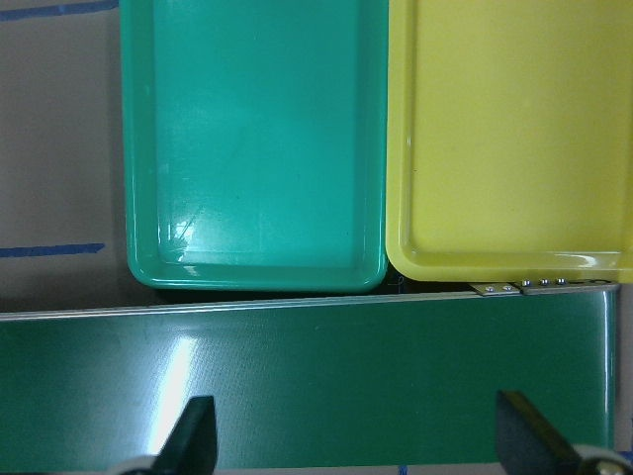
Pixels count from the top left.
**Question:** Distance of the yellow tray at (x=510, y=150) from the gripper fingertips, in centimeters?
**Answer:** ~35.8 cm

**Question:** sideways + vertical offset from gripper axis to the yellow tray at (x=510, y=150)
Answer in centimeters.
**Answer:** right 17.1 cm, up 10.9 cm

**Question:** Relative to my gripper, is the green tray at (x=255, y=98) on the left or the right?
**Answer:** left

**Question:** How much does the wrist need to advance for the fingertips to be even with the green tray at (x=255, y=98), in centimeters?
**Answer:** ~30.8 cm

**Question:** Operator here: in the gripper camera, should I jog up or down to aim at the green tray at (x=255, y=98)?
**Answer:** up

